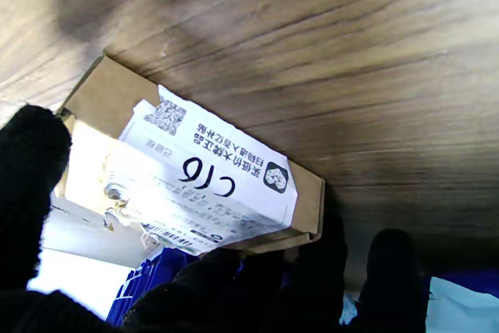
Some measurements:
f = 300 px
**Question:** Estimate the distance from the camera to the box. I need it in cm.
**Answer:** approximately 10.5 centimeters

**Question:** Compute the real length of the box. I need it in cm.
**Answer:** approximately 9.5 centimeters

